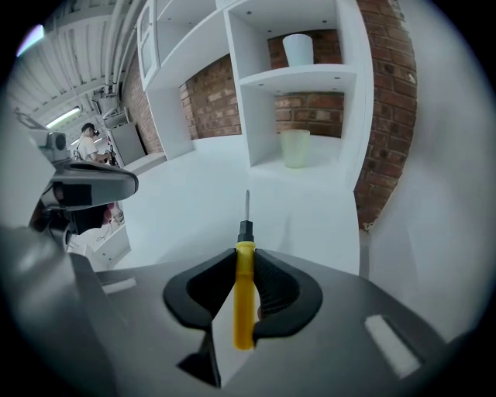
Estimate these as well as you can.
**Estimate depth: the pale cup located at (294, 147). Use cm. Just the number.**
27.9

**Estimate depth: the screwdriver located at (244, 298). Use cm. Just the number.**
8.8

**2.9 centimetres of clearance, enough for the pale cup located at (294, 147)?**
no

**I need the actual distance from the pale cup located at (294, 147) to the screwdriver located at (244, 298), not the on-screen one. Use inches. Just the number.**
12.5

